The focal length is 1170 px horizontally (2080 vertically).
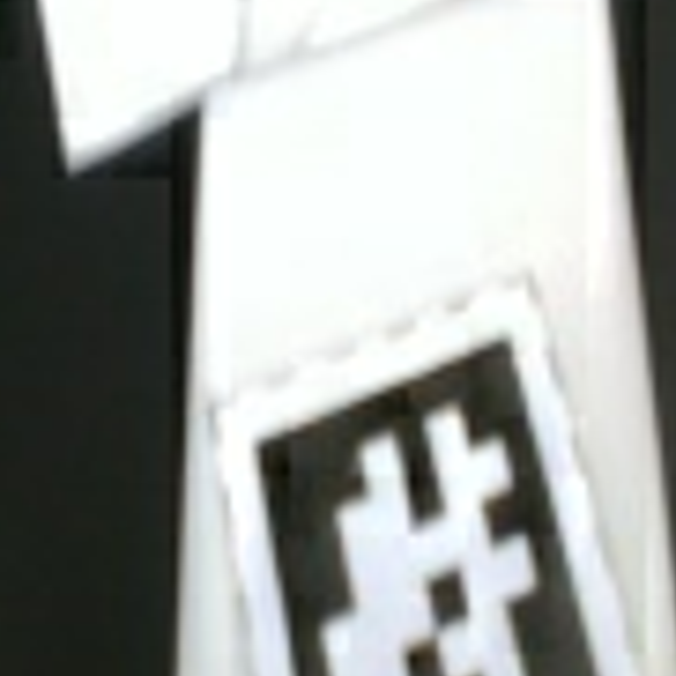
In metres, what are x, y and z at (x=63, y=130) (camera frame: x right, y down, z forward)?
(-0.054, -0.023, 0.236)

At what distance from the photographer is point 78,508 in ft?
0.679

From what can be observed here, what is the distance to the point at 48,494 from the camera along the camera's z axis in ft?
0.685

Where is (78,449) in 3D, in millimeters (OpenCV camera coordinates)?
(-47, 11, 211)

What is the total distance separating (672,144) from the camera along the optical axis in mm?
223

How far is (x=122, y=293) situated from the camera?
0.726ft

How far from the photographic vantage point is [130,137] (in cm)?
23.4

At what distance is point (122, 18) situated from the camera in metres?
0.244

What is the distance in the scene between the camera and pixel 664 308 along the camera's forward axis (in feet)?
0.693

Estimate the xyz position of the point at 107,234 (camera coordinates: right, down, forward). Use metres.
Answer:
(-0.044, -0.011, 0.227)

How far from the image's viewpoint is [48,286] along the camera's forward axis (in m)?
0.224

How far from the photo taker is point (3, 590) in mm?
203
